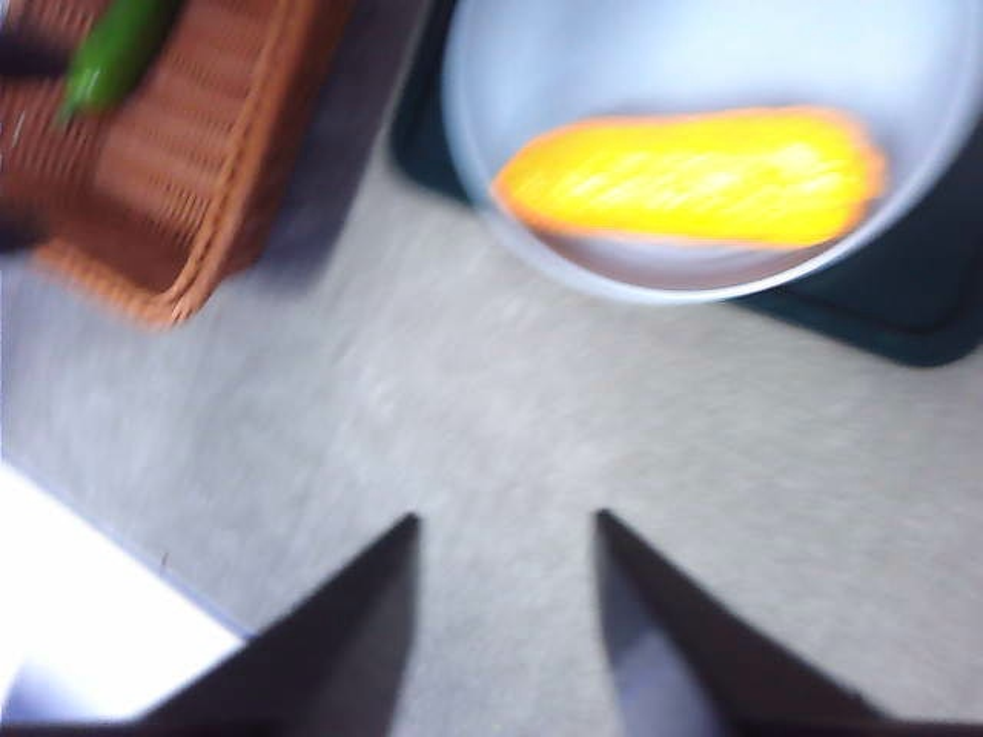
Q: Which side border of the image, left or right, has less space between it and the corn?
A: Right.
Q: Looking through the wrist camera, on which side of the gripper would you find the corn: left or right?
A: Right.
